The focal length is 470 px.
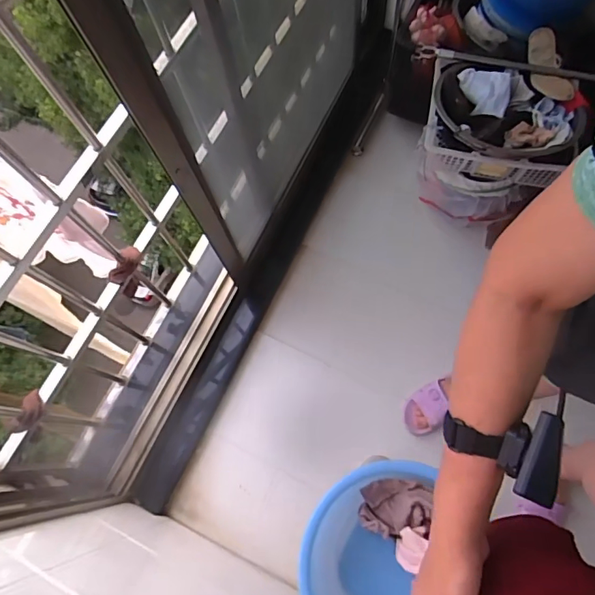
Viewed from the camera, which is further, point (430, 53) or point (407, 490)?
point (430, 53)

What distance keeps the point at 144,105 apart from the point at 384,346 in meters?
0.93

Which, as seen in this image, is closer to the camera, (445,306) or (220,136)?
(220,136)

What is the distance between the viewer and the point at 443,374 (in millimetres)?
1305

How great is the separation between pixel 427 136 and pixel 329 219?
391 millimetres

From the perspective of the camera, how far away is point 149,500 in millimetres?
1221

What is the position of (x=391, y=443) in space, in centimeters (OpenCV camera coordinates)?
(25.6, 39.0, 128.8)

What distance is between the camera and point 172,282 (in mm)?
1376

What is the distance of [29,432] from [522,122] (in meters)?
1.26

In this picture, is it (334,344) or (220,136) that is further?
(334,344)

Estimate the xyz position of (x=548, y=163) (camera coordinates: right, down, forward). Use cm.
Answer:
(57.3, -30.6, 103.7)

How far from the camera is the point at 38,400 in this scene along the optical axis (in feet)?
3.23

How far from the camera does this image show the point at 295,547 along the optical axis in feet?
3.94

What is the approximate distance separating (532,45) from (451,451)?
116.7 cm

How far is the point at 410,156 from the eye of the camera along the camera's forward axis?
1.42m

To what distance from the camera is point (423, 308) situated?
135.4 centimetres

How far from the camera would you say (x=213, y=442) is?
125.8 centimetres

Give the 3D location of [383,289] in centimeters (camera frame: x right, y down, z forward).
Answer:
(25.4, -2.6, 136.7)

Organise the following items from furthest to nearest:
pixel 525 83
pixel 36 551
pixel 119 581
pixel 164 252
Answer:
pixel 164 252 > pixel 525 83 > pixel 36 551 > pixel 119 581

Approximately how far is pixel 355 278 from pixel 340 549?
27.51 inches

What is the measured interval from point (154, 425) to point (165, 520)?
0.740ft

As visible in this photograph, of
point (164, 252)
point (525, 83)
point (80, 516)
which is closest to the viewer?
point (80, 516)

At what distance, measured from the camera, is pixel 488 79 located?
1.10 m
